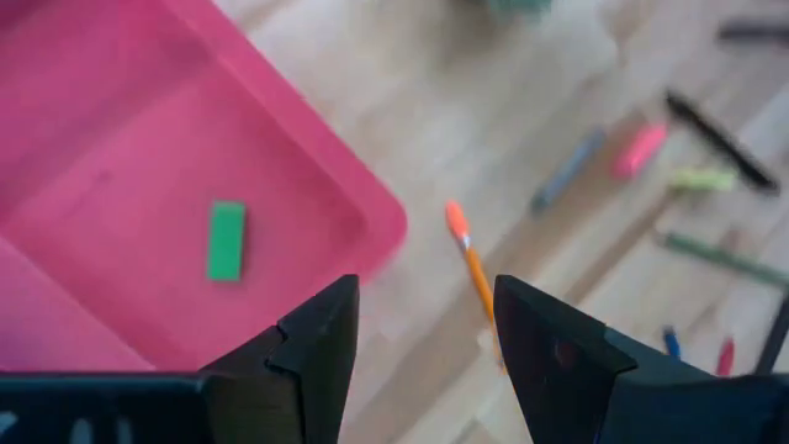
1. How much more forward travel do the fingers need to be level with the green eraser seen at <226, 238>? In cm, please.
approx. 14.1 centimetres
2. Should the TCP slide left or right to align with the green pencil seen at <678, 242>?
right
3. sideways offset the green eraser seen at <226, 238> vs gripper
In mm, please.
121 millimetres to the left
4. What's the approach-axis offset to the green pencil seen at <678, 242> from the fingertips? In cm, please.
approx. 22.1 centimetres
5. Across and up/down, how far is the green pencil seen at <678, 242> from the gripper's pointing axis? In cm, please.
23.3 centimetres to the right, 7.5 centimetres down
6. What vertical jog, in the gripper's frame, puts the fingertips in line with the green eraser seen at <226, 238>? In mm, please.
40 millimetres down
